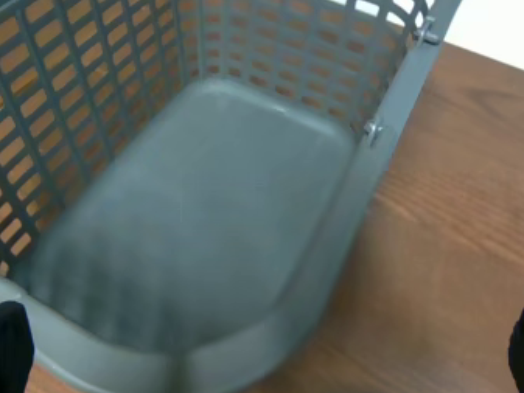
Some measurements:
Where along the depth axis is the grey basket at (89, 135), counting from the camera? 49.9 centimeters
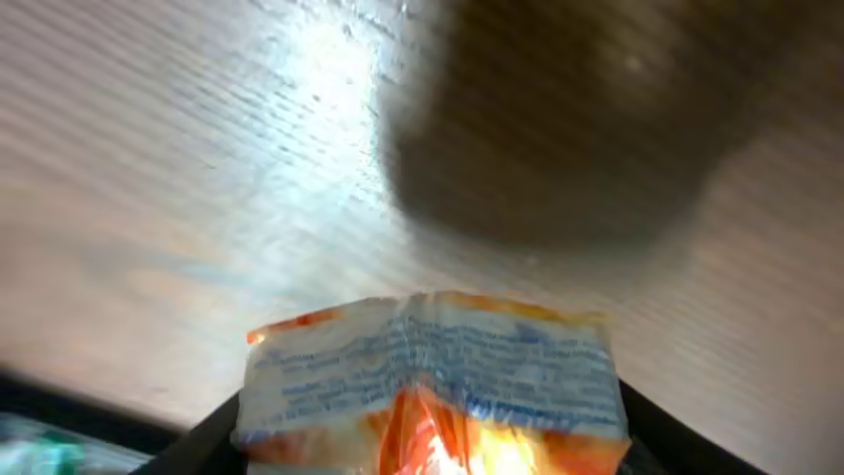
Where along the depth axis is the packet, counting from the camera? 6.6 centimeters
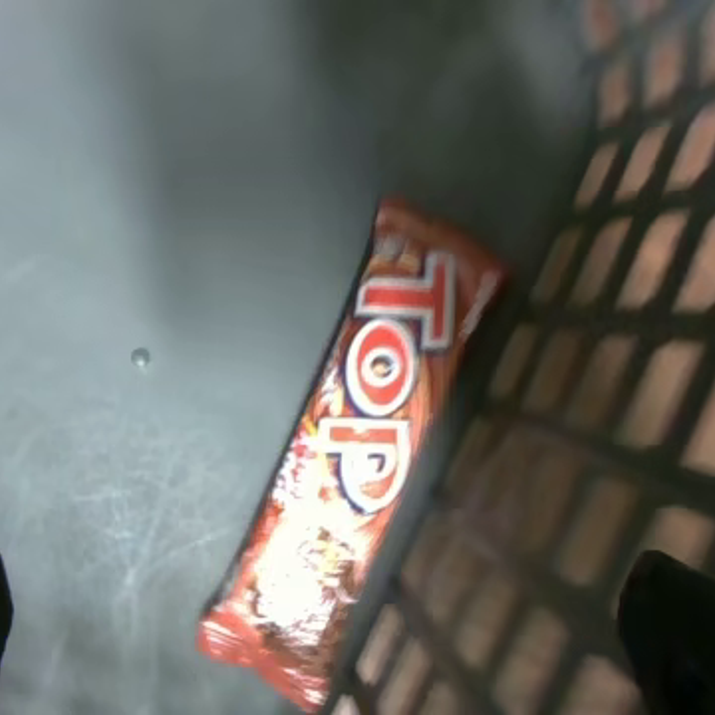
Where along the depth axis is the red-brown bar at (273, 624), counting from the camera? 23.0 centimeters
